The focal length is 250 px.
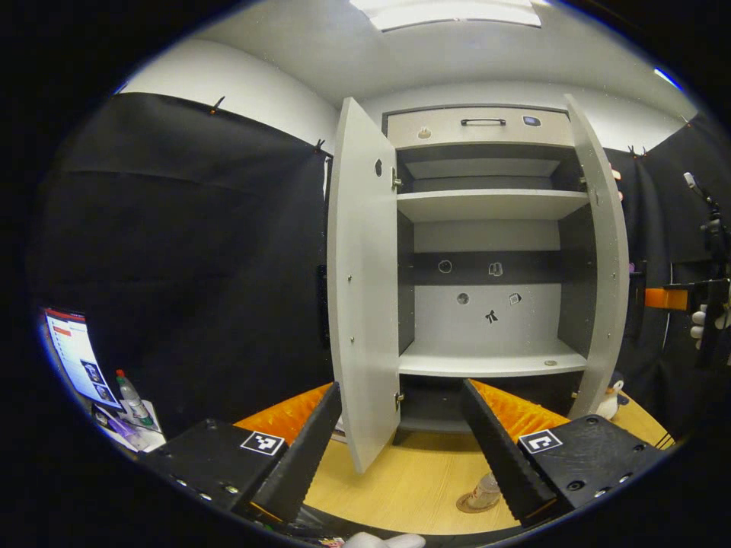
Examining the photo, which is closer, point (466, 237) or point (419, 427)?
point (419, 427)

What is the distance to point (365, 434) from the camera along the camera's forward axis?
33.6cm

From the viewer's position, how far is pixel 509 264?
64.3 centimetres

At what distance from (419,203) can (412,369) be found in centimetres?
42.6

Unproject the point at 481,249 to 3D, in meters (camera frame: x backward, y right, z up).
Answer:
(-0.673, 0.342, 0.086)

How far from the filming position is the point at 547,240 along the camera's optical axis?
590mm

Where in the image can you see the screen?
(78,358)

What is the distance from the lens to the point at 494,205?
50.7 cm

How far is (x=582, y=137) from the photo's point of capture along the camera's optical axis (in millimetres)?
280

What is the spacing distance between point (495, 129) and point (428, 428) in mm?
845

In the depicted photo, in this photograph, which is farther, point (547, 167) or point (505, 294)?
point (505, 294)

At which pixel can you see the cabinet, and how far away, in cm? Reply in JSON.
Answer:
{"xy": [486, 320], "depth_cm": 67.9}

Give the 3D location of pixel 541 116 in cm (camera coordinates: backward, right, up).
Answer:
(-35.6, 39.5, 44.6)

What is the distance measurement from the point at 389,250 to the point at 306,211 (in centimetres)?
74.0

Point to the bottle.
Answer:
[484,491]

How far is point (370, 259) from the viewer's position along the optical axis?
390mm

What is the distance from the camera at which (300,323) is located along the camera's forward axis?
1.037 meters

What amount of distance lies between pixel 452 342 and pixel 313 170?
1.047m

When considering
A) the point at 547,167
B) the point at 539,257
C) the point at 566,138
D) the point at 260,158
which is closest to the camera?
the point at 566,138

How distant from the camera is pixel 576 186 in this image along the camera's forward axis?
0.385 metres
